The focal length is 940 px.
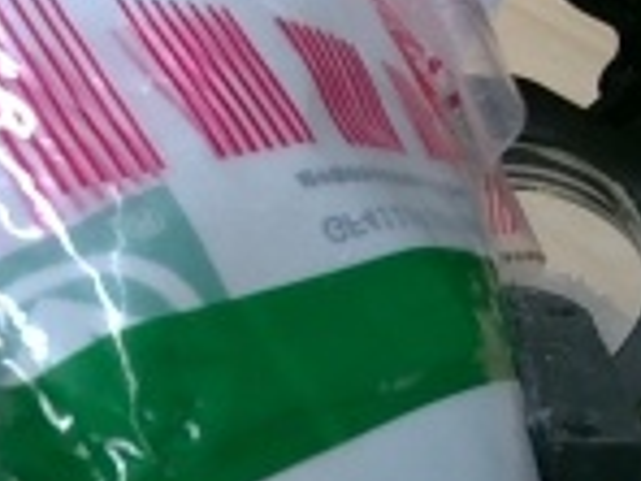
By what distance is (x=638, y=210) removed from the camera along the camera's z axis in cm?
14.5

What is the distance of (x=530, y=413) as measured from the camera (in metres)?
0.081

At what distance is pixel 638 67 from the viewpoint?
16.0cm

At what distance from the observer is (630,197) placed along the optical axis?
147 mm

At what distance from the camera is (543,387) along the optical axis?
0.278ft

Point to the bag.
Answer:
(149, 218)
